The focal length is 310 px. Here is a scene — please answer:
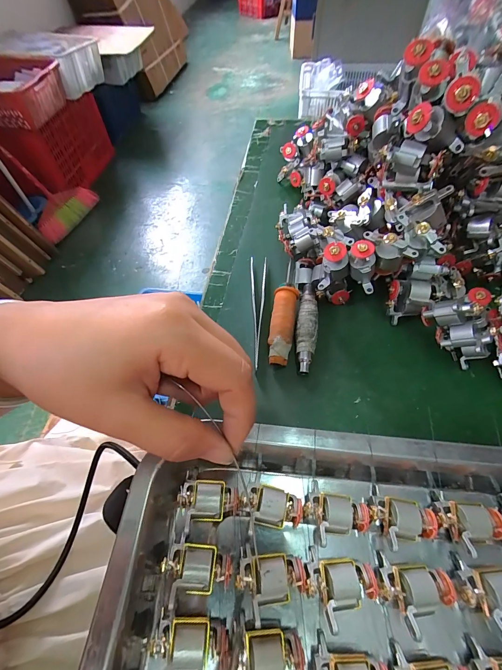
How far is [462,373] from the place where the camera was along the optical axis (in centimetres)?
22.3

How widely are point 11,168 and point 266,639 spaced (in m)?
1.936

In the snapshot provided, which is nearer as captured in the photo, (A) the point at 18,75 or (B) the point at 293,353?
(B) the point at 293,353

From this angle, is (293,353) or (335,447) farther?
(293,353)

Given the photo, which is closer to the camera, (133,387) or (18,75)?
(133,387)

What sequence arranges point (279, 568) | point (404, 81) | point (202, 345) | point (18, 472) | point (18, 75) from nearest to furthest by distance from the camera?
point (202, 345), point (279, 568), point (404, 81), point (18, 472), point (18, 75)

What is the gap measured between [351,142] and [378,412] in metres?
0.205

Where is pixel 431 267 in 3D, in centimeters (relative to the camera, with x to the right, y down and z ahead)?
(12.0, -4.5, 20.7)

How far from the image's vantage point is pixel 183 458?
13.7 centimetres

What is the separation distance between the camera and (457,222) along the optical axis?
0.228m

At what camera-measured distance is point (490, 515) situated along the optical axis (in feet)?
0.545

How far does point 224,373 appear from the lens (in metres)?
0.128

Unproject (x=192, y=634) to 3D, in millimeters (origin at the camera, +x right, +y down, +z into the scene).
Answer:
(-26, 133, 140)

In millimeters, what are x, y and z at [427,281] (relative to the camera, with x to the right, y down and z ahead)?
(121, -37, 215)

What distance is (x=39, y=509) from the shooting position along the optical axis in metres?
0.314

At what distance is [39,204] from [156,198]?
548mm

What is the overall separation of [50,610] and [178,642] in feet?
0.675

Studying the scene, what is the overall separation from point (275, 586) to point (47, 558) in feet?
0.834

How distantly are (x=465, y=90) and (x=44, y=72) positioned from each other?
1870mm

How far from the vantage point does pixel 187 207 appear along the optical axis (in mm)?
1583

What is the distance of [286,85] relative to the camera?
2.059 m

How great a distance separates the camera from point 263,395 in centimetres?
22.0

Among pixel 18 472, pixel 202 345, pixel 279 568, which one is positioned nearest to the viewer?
pixel 202 345
